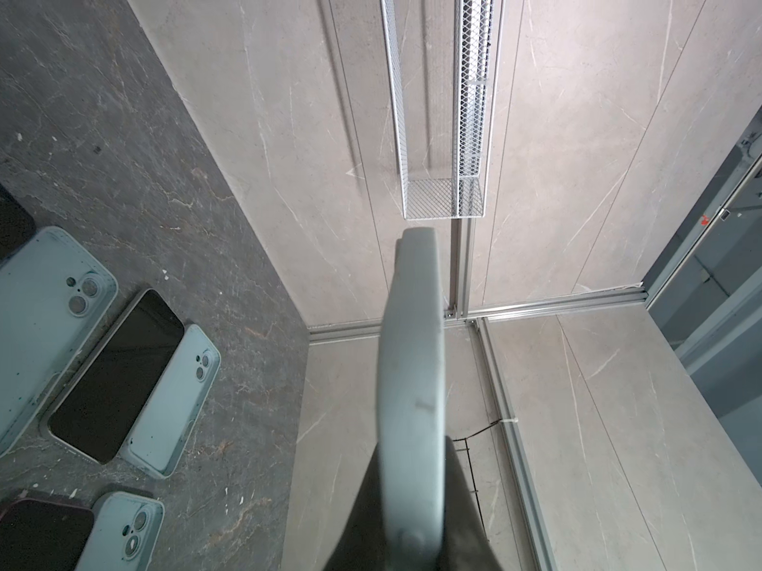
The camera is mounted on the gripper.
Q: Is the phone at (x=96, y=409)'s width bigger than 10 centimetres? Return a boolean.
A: false
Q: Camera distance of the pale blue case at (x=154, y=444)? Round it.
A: ~34 centimetres
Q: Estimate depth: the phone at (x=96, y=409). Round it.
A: ~28 centimetres
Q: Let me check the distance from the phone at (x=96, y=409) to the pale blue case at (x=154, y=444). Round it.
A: ~8 centimetres
